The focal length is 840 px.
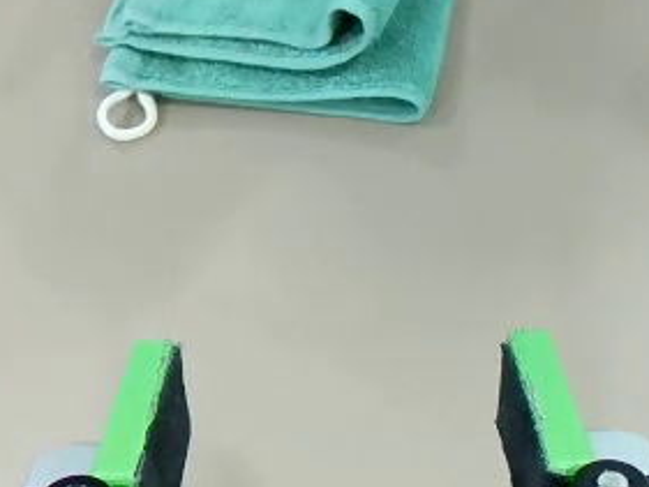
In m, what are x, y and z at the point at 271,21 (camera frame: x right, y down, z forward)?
(-0.028, -0.114, 0.423)

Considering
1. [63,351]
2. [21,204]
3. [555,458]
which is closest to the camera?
[555,458]

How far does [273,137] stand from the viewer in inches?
15.94

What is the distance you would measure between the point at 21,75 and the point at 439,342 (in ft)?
0.877

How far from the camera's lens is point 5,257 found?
1.284 ft

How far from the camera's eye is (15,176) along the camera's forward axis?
0.410m

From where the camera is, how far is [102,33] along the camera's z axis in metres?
0.433

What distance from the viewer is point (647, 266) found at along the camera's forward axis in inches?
14.15

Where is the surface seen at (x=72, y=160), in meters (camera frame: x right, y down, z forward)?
(-0.127, -0.040, 0.410)

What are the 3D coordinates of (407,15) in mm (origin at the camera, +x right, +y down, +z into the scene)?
(42, -116, 414)

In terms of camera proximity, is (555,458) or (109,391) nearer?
(555,458)

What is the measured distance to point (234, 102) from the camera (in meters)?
0.410

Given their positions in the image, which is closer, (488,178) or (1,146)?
(488,178)

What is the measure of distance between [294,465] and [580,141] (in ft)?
0.658

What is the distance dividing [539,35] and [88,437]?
29.4cm

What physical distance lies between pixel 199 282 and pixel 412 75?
14.2 centimetres

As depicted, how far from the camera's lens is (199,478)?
1.119 feet

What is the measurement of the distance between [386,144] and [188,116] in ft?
0.333

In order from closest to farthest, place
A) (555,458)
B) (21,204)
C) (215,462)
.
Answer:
(555,458) → (215,462) → (21,204)

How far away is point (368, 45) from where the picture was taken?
40.6 centimetres

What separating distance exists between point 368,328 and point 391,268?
30 millimetres

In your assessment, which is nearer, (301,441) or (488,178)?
(301,441)

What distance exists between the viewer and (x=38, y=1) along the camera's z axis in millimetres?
459
